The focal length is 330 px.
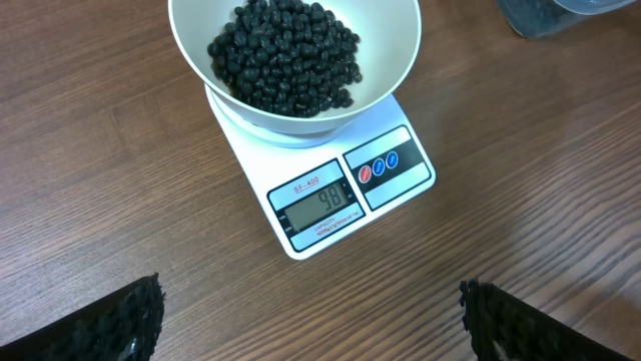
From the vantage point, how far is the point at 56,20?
11.58 inches

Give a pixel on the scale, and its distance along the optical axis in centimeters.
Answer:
(395, 186), 28.6 centimeters

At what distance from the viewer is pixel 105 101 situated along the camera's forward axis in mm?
284

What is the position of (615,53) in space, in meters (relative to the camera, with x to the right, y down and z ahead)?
(0.353, -0.154, 0.388)

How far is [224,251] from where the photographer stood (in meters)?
0.27

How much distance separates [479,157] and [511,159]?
0.04 m

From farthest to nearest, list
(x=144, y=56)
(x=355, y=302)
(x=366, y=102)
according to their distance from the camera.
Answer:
(x=144, y=56) → (x=355, y=302) → (x=366, y=102)

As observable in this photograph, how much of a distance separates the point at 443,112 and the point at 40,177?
14.41 inches

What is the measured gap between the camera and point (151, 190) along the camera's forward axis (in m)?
0.27

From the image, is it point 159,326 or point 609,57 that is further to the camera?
point 609,57

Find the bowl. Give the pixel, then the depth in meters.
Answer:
(398, 69), 0.226 meters

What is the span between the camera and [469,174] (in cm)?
32.0

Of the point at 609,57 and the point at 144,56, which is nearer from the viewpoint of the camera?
the point at 144,56

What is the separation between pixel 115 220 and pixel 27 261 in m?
0.07

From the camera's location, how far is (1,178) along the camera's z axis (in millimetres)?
257

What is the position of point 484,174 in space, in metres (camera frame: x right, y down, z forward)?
(0.161, -0.006, 0.322)

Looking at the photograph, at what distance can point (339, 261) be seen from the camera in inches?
11.07

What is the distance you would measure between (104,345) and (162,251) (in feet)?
0.68

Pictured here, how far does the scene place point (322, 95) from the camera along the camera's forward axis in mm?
266
